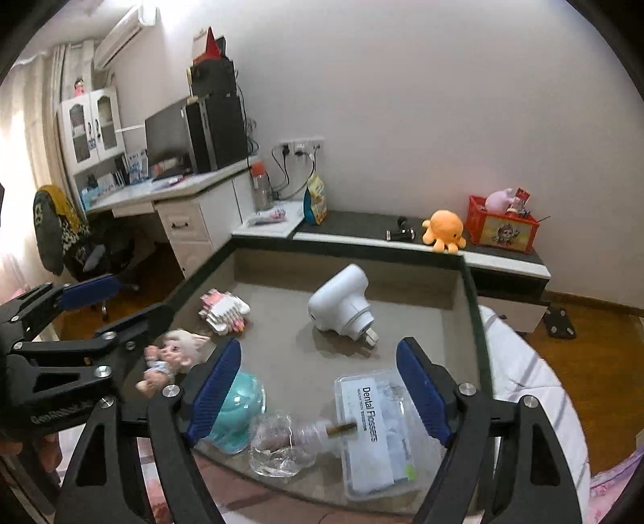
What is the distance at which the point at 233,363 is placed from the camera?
0.334 feet

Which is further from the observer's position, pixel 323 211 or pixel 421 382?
pixel 323 211

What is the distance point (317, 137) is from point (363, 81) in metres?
0.37

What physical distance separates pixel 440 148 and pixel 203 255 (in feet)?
3.92

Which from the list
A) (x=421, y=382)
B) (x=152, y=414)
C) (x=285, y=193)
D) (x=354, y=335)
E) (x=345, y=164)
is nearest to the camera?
(x=152, y=414)

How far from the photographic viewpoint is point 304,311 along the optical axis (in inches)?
10.33

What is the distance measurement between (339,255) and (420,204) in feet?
3.37

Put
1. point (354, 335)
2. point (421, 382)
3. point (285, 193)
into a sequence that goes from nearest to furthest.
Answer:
1. point (421, 382)
2. point (354, 335)
3. point (285, 193)

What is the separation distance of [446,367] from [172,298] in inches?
10.39

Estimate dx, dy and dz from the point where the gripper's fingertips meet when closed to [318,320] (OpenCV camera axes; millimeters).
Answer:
(1, 2, 89)

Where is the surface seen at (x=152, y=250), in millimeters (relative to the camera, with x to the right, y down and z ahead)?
(-1598, -258, 2029)

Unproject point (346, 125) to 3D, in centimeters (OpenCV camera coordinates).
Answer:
(14.1, -70.7, 100.9)

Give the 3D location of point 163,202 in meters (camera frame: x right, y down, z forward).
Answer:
(-0.693, -0.335, 0.936)

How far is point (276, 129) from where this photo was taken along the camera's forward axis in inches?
43.93

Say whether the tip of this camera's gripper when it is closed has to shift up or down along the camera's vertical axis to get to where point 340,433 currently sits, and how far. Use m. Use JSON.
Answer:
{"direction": "down", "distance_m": 0.057}

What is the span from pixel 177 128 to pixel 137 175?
80.0 centimetres

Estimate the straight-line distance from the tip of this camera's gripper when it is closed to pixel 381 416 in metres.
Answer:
0.06

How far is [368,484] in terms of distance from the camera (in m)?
0.10

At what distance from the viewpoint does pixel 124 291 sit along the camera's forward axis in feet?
5.04

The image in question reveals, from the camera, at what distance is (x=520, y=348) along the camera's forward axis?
0.593 feet

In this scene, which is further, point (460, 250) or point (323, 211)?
point (323, 211)

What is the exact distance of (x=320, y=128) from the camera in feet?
3.45

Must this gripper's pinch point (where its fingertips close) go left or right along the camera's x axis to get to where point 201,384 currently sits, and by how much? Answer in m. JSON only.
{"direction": "left", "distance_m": 0.042}

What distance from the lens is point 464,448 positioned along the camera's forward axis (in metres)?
0.05

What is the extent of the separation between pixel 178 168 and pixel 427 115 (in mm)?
1403

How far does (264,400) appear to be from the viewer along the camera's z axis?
177mm

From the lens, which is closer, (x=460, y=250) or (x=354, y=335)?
(x=354, y=335)
